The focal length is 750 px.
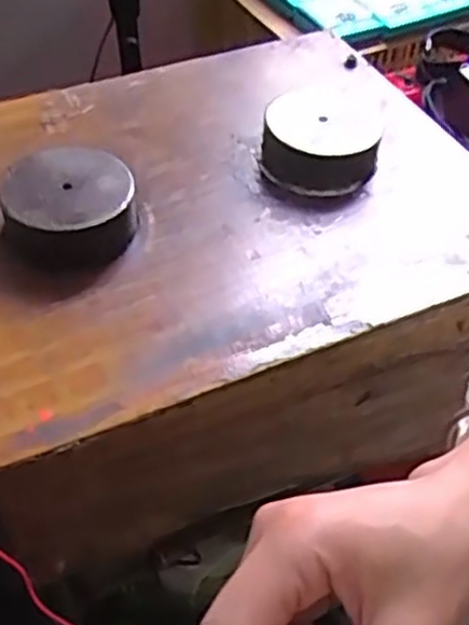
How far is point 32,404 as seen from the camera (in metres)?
0.450

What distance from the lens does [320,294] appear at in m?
0.518

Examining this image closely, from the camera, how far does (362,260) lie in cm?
54.4

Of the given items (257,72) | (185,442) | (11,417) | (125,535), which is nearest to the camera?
(11,417)

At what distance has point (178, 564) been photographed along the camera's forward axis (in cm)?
72.9

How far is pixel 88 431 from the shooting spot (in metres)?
0.440

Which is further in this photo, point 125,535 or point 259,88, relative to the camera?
point 259,88

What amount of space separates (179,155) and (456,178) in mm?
227

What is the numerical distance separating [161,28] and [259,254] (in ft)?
3.099

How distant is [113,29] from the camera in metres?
1.275

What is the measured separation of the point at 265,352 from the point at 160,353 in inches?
2.67

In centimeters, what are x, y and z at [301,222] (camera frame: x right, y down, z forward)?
(5.0, -6.7, 56.9)

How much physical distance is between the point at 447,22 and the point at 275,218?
2.822 feet

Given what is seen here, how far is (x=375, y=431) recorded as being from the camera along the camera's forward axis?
61.6cm

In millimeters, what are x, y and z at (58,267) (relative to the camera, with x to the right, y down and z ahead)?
(-121, -30, 516)

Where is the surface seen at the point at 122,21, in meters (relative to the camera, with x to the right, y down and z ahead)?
(-0.183, -0.473, 1.251)

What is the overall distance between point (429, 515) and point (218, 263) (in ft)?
1.009

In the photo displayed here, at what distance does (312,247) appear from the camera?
552 millimetres

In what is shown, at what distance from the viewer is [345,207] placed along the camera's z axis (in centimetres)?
58.6

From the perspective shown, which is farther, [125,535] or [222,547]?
[222,547]

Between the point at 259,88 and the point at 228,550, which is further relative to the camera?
the point at 228,550

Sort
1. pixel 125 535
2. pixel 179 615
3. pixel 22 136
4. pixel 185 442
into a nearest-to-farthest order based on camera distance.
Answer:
pixel 185 442 → pixel 125 535 → pixel 22 136 → pixel 179 615

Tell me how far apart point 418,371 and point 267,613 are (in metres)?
0.370
